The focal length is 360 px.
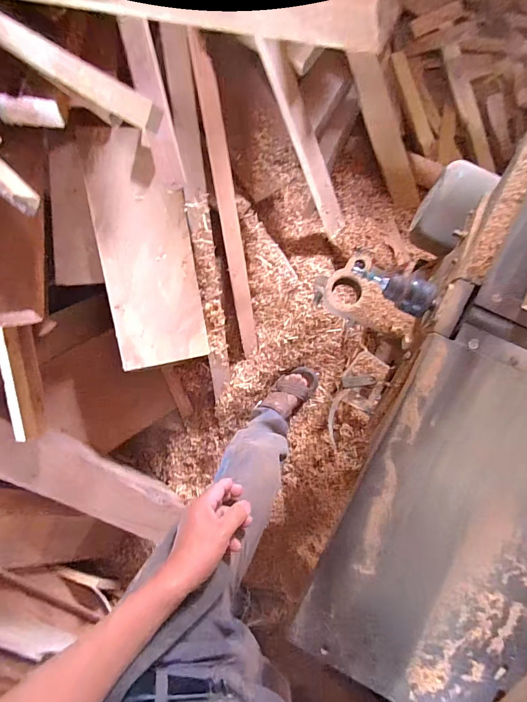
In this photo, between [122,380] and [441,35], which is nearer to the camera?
[122,380]

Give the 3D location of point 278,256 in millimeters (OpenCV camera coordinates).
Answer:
(40, -253, 976)

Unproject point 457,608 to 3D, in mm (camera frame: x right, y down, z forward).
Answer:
(252, 335, 474)

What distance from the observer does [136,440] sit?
1.181 meters

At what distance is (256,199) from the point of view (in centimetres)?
96.4

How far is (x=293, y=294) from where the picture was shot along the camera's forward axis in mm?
1004

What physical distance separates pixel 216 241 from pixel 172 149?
0.374 m

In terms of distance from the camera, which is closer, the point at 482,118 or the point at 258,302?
the point at 258,302

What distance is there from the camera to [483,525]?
47.8 cm

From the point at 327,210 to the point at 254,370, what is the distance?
487mm

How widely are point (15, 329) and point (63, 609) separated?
0.860 m

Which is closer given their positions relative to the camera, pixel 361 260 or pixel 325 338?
pixel 361 260

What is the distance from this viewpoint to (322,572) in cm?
49.5

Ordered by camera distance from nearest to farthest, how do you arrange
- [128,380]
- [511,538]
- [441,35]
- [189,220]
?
[511,538] < [189,220] < [128,380] < [441,35]

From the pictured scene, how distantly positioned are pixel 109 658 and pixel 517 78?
179.9 cm

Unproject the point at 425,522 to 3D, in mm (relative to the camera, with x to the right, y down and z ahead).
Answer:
(215, 228, 483)

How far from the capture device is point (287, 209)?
3.617ft

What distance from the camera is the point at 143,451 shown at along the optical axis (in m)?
1.185

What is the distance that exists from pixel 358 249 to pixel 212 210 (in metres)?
0.414

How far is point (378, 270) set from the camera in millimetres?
1020

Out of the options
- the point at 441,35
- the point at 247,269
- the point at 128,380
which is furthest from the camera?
the point at 441,35

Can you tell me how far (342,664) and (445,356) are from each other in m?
0.426

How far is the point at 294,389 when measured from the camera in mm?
1049
